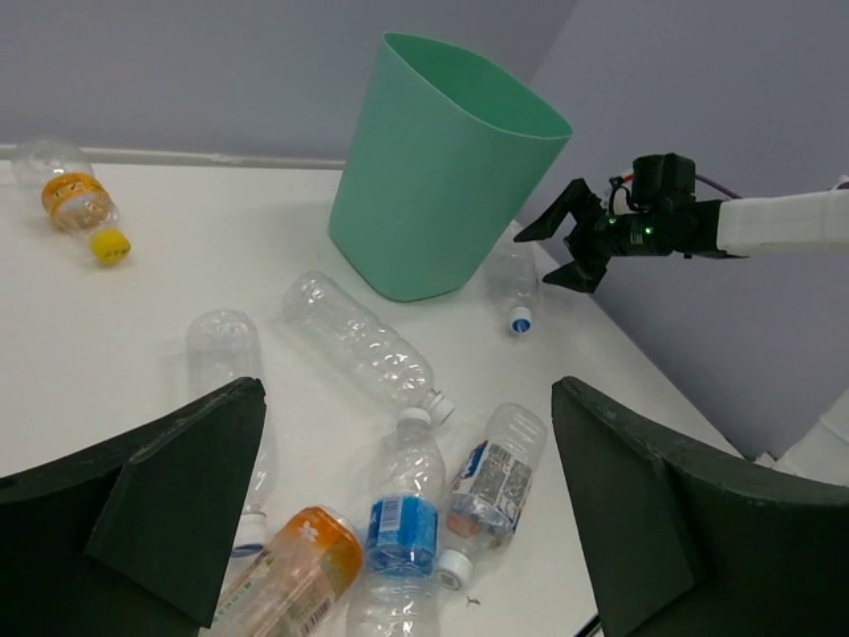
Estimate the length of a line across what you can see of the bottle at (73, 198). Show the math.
True span ~ 6.0 cm
Edge pixels: (52, 218), (97, 179)
Span in pixels = sqrt((97 - 52)**2 + (218 - 179)**2) = 60 px
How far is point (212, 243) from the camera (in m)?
0.608
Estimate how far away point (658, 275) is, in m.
0.873
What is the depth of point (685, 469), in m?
0.078
